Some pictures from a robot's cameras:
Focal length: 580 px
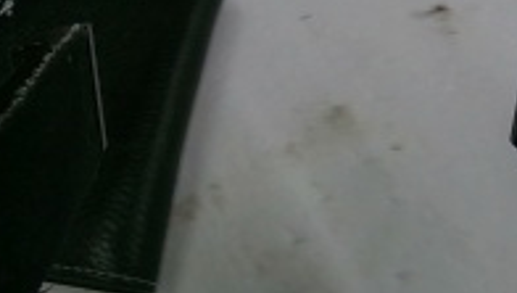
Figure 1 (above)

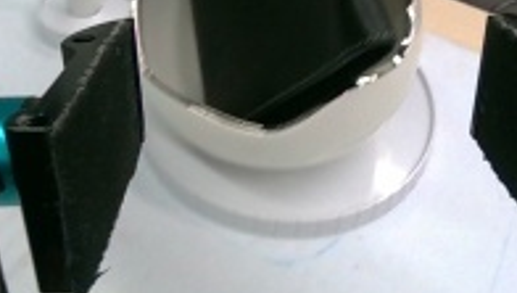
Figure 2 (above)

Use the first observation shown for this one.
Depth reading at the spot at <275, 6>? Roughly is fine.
Close to 190 millimetres.
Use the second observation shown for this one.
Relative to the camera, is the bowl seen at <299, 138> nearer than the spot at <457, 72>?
Yes.
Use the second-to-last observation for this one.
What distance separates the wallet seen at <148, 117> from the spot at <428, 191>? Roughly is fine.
I get 79 millimetres.
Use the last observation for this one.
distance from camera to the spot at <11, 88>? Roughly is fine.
327 millimetres or so.
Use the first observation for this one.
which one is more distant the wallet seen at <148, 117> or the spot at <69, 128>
The wallet seen at <148, 117> is further.
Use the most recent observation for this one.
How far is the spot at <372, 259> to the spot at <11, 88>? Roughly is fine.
~219 millimetres
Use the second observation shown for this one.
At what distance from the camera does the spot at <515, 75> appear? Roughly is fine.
Close to 95 millimetres.
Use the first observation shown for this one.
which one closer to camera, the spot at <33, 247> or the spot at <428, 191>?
The spot at <33, 247> is in front.
